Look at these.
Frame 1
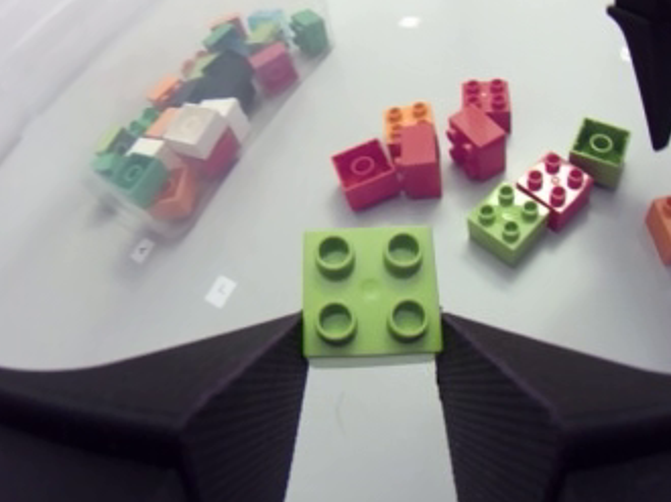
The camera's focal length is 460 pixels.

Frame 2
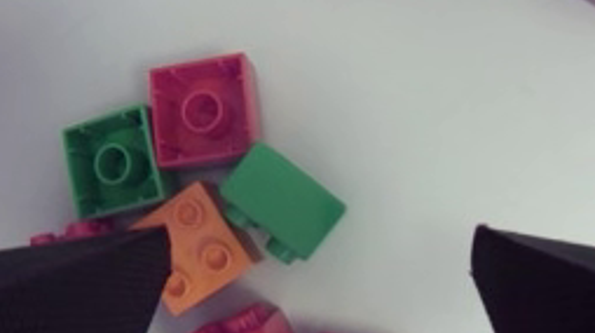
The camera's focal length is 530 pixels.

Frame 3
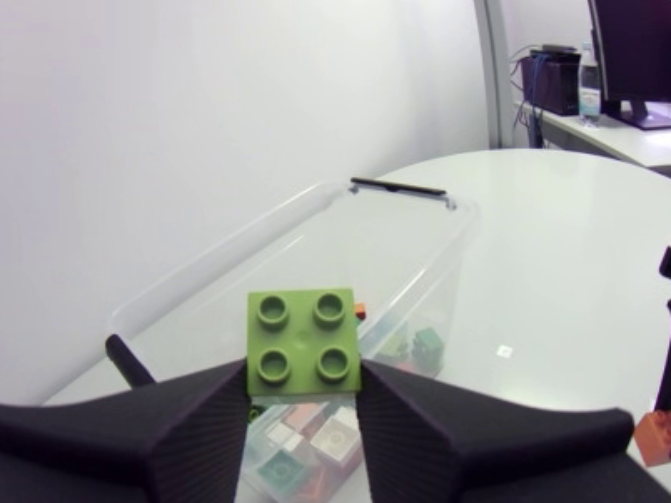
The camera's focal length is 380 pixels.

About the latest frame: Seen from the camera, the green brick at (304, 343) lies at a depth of 10.2 cm.
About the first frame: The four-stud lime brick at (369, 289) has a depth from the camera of 10.1 cm.
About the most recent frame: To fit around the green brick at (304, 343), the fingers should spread 3.1 cm.
